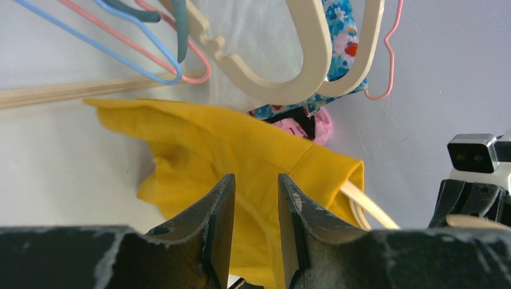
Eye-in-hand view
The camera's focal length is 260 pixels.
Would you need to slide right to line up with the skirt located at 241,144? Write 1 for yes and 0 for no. 0
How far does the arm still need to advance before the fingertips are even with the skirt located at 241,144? That'd be 7.3 cm.
